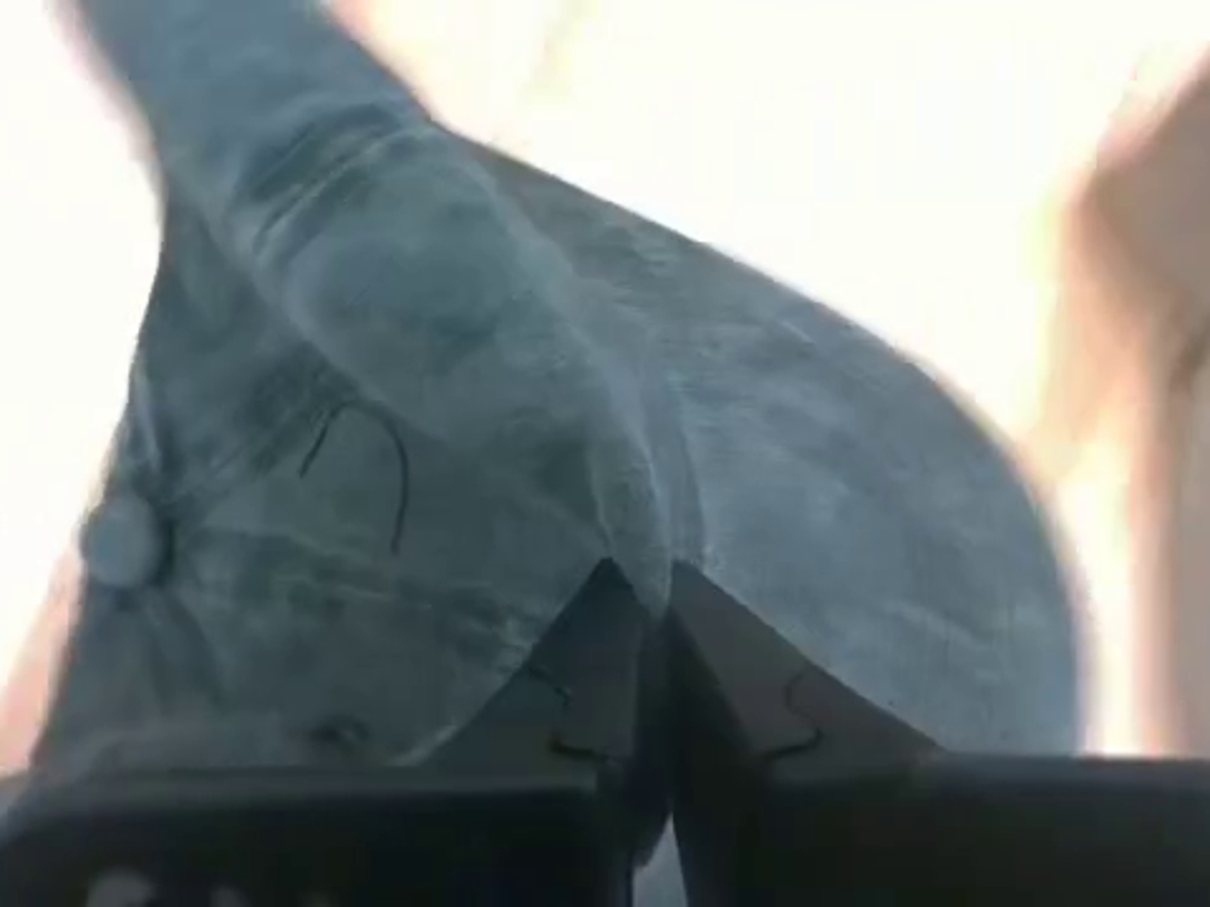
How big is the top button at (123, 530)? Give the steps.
Real size ≈ 1.7 cm
Endpoints: (123, 495), (123, 585)
Size in the image = 585 - 495 = 90 px
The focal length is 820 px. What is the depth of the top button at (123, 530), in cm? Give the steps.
Depth = focal length × real size / size in the image = 820 × 1.7 / 90 = 15.5 cm
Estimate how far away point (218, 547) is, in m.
0.155
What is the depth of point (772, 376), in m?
0.170
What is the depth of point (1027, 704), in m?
0.175
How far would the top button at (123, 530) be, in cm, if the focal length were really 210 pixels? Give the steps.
Depth = focal length × real size / size in the image = 210 × 1.7 / 90 = 4.0 cm
